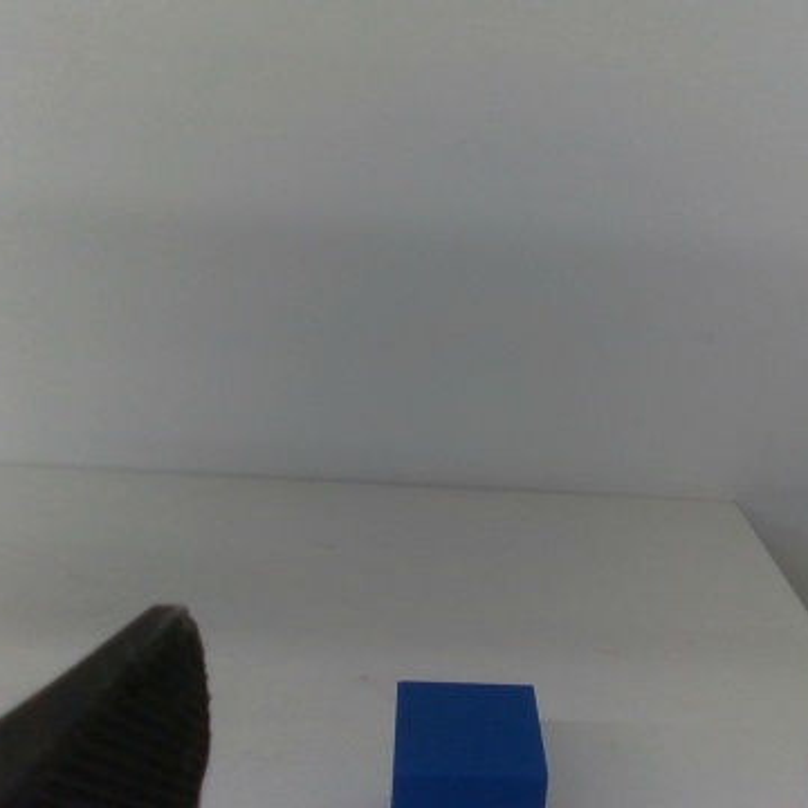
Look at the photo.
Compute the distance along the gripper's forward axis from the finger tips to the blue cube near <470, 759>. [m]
0.172

